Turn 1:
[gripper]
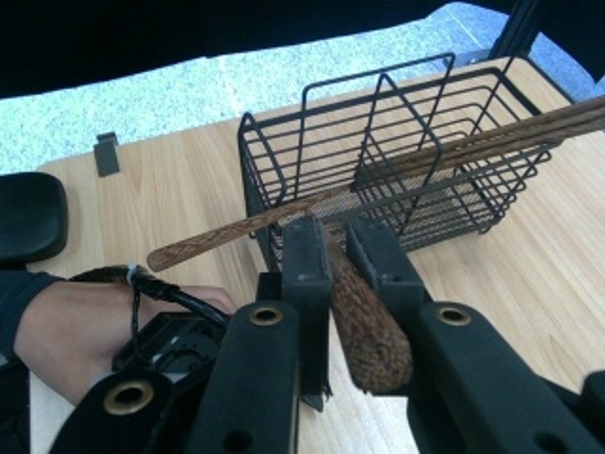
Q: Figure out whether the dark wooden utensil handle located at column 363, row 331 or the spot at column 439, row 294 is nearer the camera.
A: dark wooden utensil handle located at column 363, row 331
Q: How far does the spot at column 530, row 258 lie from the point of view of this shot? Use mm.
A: 369
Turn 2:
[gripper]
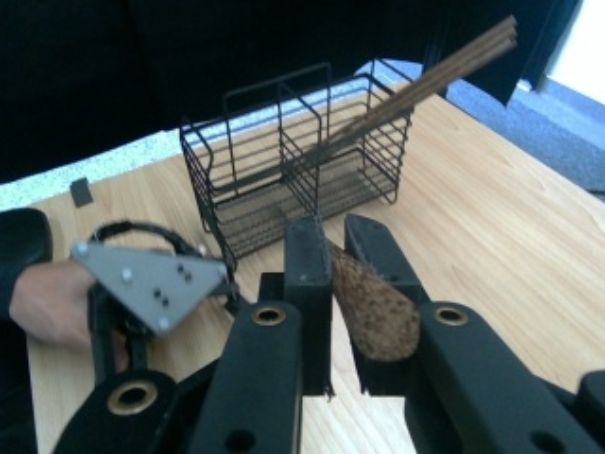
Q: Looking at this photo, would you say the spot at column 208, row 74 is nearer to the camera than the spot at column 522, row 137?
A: yes
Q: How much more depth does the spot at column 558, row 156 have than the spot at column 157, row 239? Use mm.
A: 1114
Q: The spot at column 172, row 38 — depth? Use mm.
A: 1160
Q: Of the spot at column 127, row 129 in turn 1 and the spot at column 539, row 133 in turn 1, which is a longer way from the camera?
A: spot at column 127, row 129 in turn 1
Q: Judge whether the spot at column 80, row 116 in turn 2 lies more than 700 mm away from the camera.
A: yes
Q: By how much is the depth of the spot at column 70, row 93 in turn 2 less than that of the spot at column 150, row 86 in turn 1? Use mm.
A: 270
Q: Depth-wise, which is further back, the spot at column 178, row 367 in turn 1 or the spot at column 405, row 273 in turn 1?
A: spot at column 178, row 367 in turn 1
